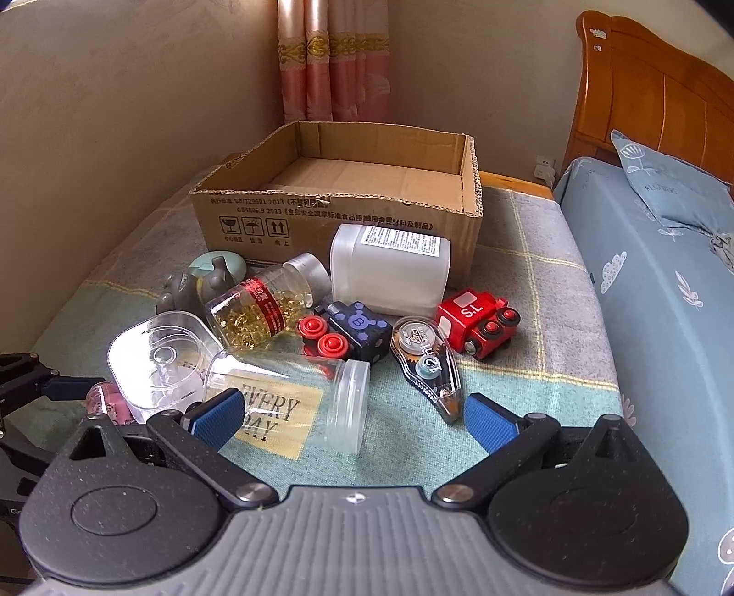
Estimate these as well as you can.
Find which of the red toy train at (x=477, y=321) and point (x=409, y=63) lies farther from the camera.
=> Point (x=409, y=63)
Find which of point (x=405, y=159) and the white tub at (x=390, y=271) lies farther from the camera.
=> Point (x=405, y=159)
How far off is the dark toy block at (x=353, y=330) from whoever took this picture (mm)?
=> 225 millimeters
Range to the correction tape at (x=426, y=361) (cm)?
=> 22.7 centimeters
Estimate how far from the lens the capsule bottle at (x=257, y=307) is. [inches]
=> 9.0 inches
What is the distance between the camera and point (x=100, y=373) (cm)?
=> 23.1 centimeters
